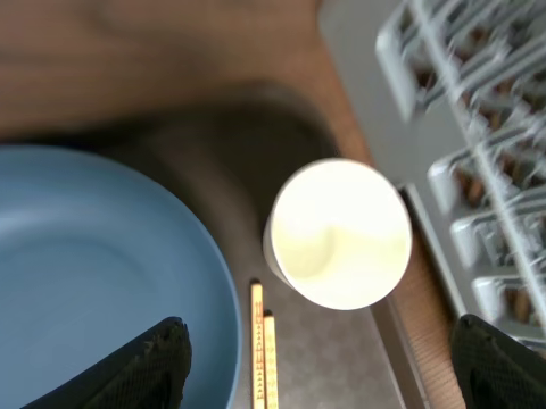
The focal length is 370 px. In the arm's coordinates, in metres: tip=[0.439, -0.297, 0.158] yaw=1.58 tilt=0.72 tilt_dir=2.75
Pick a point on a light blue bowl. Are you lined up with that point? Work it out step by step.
Light blue bowl: at (85, 256)
Where the gripper would land if lowered straight down: (236, 301)
Error right in the picture: about -0.090 m
Error up in the picture: about 0.026 m
Picture right, in the arm's axes = (cos(yaw), sin(yaw)) = (cos(1.58), sin(1.58)) = (-0.009, 1.000)
Picture up, in the arm's axes = (-sin(yaw), cos(yaw)) = (-1.000, -0.009)
Move = error right * picture right + error up * picture up = -0.090 * (-0.009, 1.000) + 0.026 * (-1.000, -0.009) = (-0.025, -0.090) m
New position = tip + move = (0.439, -0.297) + (-0.025, -0.090) = (0.414, -0.387) m
Length of the move = sqrt((-0.025)^2 + (-0.090)^2) = 0.093 m
Lined up (within 0.02 m)? 0.093 >= 0.02, so no
